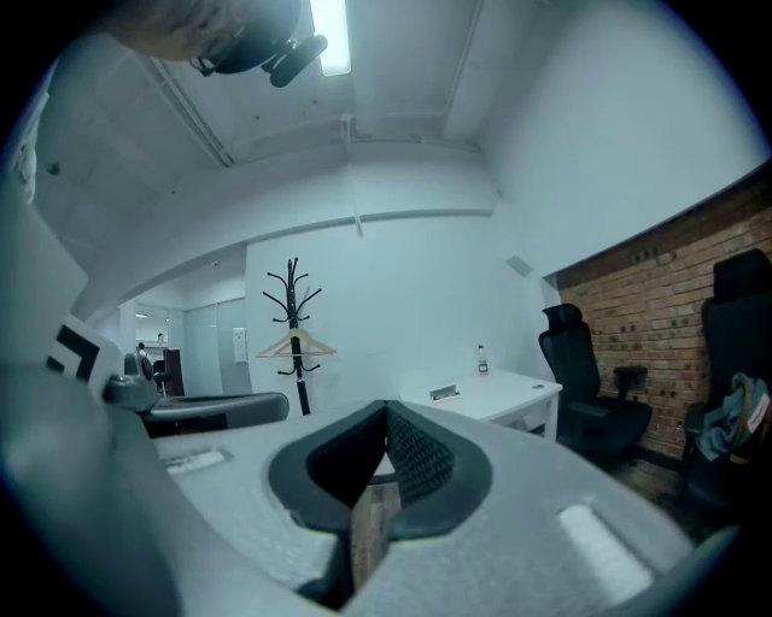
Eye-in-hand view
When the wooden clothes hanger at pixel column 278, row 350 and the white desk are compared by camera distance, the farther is the wooden clothes hanger.
